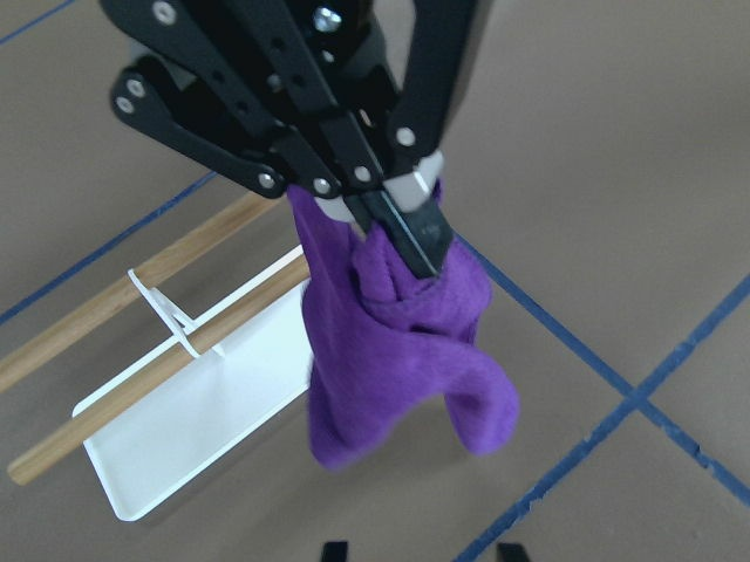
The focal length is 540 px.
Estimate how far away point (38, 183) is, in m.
0.566
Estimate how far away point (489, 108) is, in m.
0.521
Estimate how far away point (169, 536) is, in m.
0.382
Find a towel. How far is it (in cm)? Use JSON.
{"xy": [391, 334], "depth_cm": 18.4}
